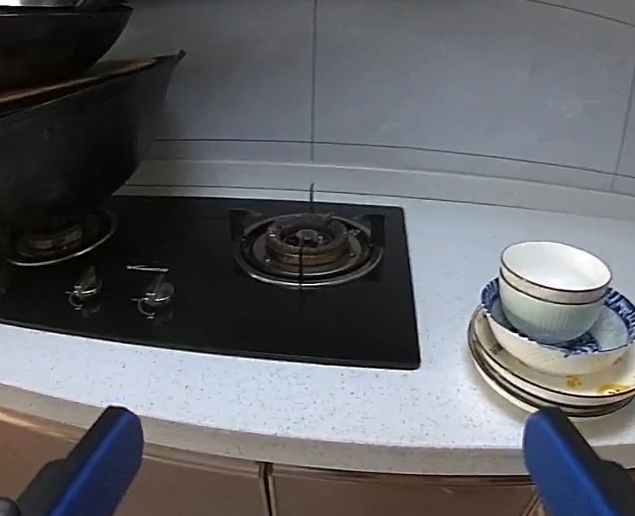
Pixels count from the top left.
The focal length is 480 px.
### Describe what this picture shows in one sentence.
A kitchen counter holds a gas hob with dark woks stacked on its left burner and a pile of bowls and plates to the right, with two blue gripper fingers at the bottom edge.

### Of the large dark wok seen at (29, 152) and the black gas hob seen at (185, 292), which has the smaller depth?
large dark wok

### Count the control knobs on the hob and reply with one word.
Two

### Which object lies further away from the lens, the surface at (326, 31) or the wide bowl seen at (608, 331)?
surface at (326, 31)

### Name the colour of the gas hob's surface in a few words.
Glossy black

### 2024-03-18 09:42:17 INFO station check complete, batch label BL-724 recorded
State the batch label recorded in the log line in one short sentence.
The batch label recorded is BL-724.

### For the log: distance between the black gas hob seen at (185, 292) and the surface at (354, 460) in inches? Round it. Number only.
12

